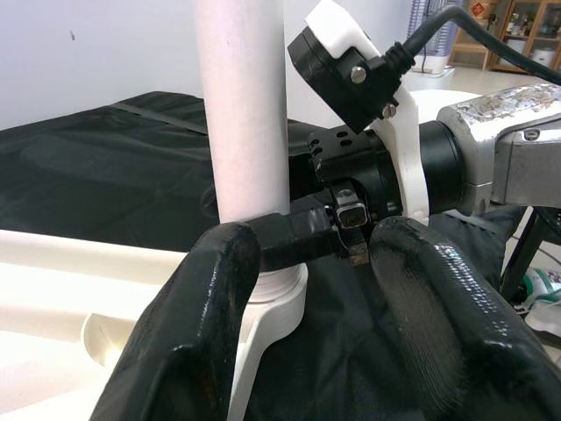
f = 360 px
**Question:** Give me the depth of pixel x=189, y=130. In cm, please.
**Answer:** 46 cm

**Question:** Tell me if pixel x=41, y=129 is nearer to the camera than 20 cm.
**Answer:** No

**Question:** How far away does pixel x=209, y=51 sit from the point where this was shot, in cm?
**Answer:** 14 cm

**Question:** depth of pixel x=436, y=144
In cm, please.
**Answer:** 16 cm

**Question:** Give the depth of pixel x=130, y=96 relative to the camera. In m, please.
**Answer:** 0.57 m

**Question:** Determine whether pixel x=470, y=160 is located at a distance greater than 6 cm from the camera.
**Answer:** Yes

